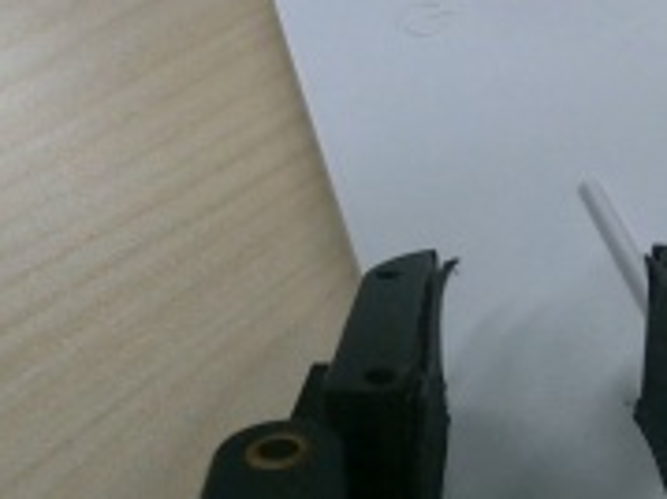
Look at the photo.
Query: What distance is the spot at pixel (307,225) from the camera at?
1: 60.9 centimetres 2: 30.2 centimetres 3: 15.0 centimetres
Result: 3
Query: What's the distance from my viewpoint to the spot at pixel (191,240)?
1: 30.5 centimetres 2: 15.2 centimetres
Result: 2
Query: How far off is the spot at pixel (39,411) from whoever took this picture?
1: 9.2 centimetres 2: 13.7 centimetres 3: 6.1 centimetres
Result: 2
Query: Is the spot at pixel (594,430) or the spot at pixel (404,206) the nearer one?
1: the spot at pixel (594,430) 2: the spot at pixel (404,206)
Result: 1
Query: I'm wondering how far the spot at pixel (165,202) is from the spot at pixel (307,225).
1: 4.8 centimetres 2: 2.8 centimetres 3: 8.3 centimetres 4: 1.6 centimetres
Result: 2
Query: How far away from the viewer does the spot at pixel (162,147) sit?
1: 1.8 centimetres 2: 3.8 centimetres 3: 7.9 centimetres 4: 16.7 centimetres
Result: 4
